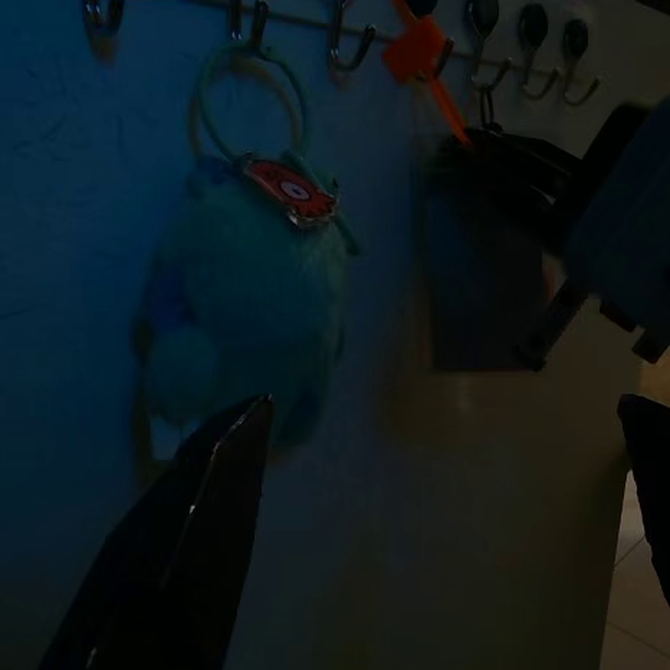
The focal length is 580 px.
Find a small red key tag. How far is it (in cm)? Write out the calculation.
Location: (309, 207)
Opposite edges: (241, 159), (330, 221)
Span in pixels = sqrt((330 - 241)^2 + (221 - 159)^2) = 108 px
Real span: about 3.1 cm
Distance from the camera = focal length * real span / span in pixels = 580 * 3.1 / 108 = 16.6 cm
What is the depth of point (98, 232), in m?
0.165
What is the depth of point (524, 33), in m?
0.288
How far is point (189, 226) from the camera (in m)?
0.162
